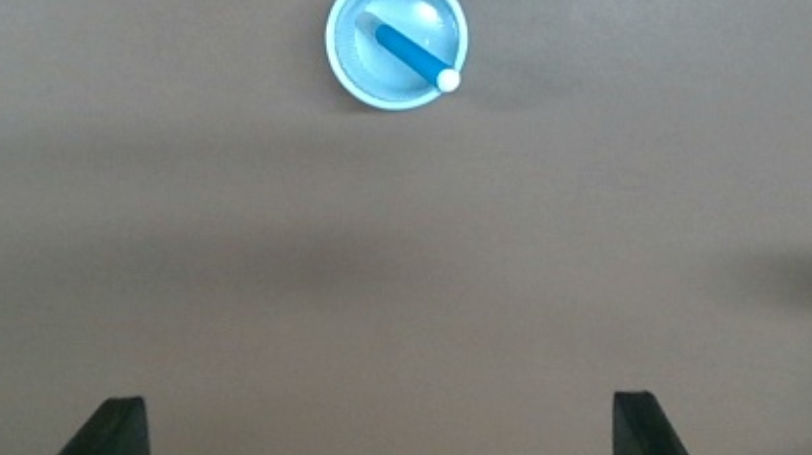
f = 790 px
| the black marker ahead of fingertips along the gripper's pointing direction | no black marker in this image |
| gripper-frame offset to the blue marker located at x=413, y=54 | 0.1 centimetres to the right, 6.4 centimetres up, 36.2 centimetres forward |
